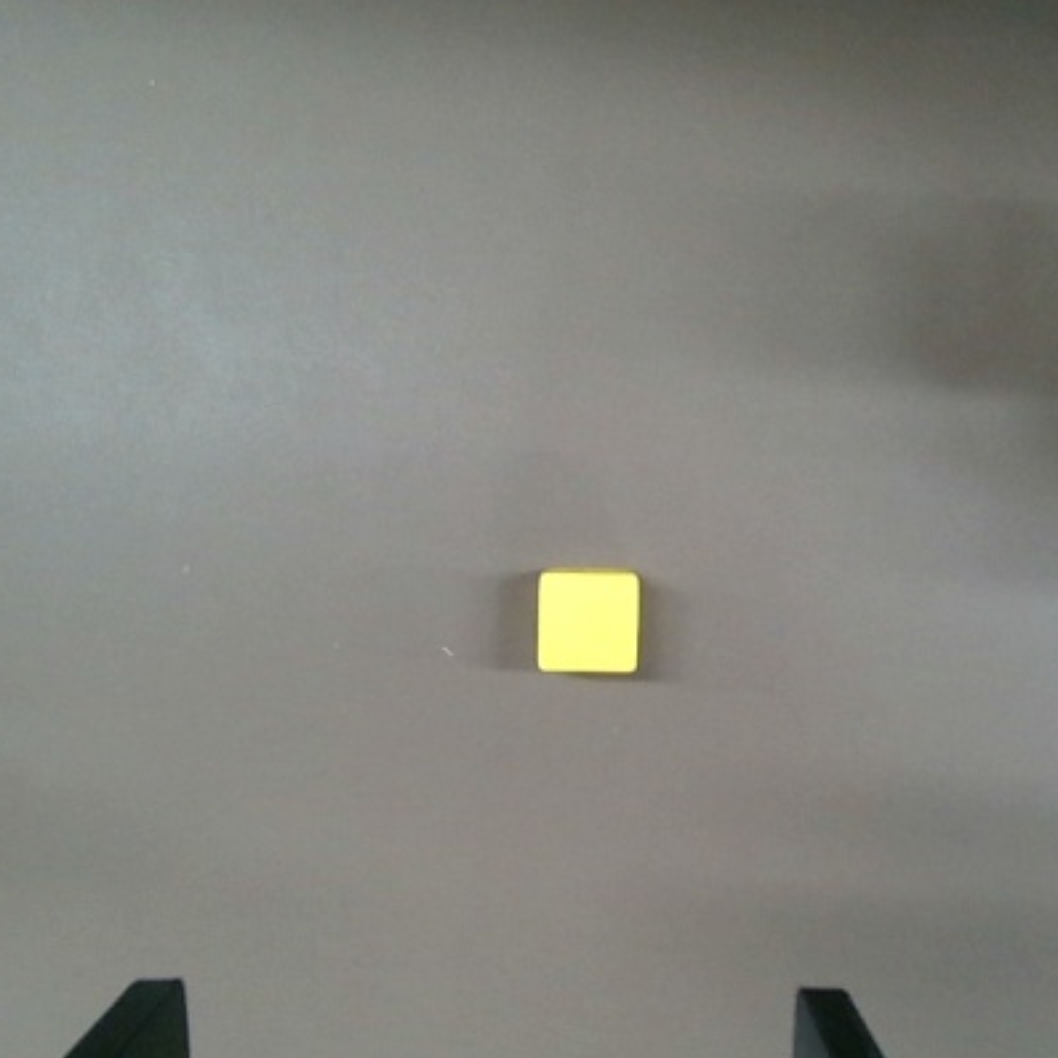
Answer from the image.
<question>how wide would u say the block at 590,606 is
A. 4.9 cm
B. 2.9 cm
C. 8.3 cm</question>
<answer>A</answer>
